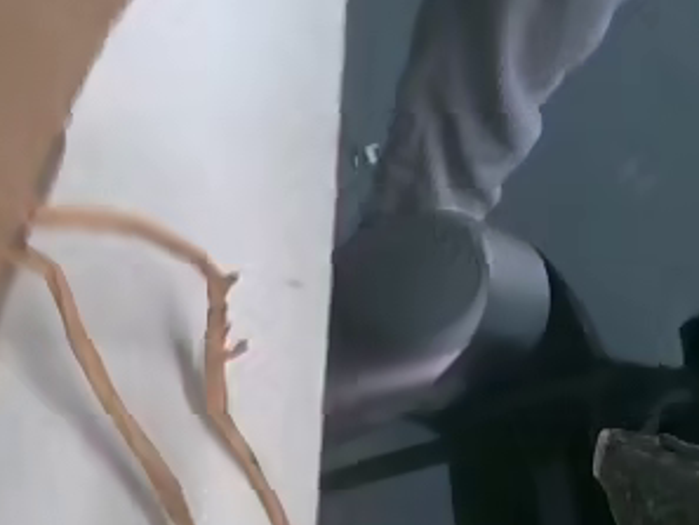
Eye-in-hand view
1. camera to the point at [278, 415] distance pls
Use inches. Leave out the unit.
8
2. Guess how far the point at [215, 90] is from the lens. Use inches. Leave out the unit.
10
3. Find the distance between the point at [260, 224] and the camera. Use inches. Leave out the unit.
9
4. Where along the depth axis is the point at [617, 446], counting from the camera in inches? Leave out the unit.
4
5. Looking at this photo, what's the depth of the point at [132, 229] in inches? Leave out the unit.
8
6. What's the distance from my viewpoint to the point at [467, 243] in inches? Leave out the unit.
17
